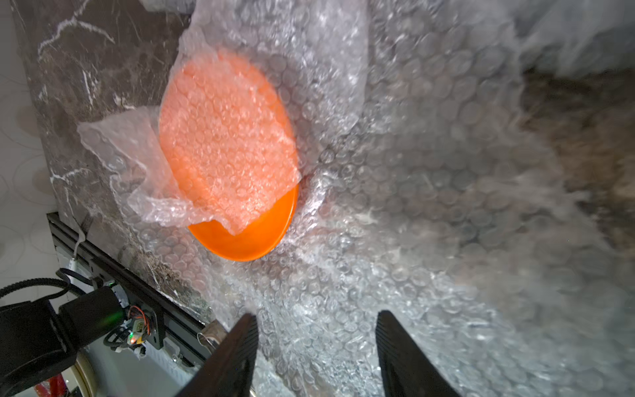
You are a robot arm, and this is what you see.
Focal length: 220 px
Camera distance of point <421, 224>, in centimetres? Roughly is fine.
13 cm
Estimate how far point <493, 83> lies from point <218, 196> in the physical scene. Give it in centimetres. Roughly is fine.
20 cm
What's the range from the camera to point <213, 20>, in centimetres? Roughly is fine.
15 cm
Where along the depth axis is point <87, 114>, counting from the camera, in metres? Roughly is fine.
0.30 m
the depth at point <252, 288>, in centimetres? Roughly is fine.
22 cm
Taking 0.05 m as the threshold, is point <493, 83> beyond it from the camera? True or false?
true
